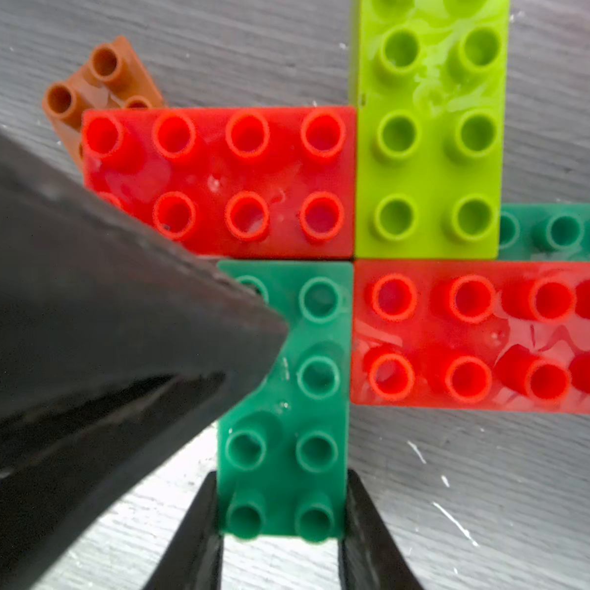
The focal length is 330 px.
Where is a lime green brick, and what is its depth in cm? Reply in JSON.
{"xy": [430, 47], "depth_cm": 6.7}
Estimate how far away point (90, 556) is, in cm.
12.5
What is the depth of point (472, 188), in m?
0.069
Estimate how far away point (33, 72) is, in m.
0.117
